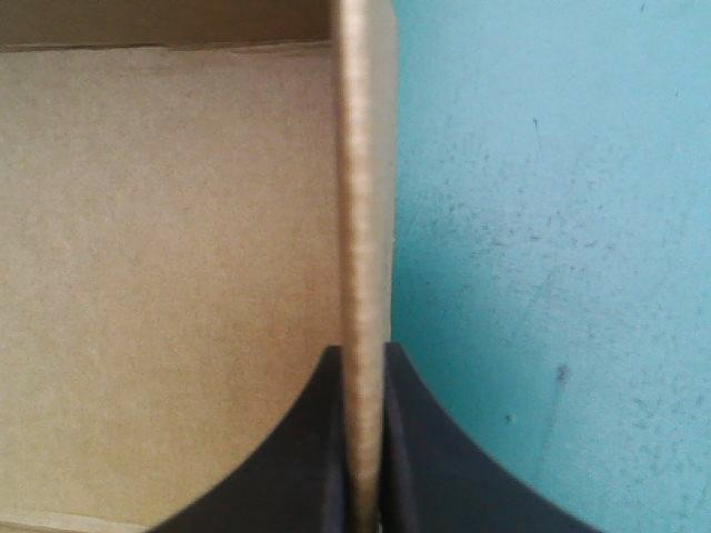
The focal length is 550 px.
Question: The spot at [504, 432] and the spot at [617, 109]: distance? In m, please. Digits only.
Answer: 0.195

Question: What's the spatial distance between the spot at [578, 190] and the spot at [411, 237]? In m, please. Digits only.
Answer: 0.099

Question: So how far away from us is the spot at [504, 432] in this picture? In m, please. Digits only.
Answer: 0.308

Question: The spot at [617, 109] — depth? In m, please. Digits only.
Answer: 0.318

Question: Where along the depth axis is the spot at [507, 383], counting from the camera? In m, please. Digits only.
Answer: 0.311

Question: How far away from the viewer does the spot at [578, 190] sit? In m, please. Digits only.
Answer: 0.317

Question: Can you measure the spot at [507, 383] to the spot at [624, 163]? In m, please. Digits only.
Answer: 0.141

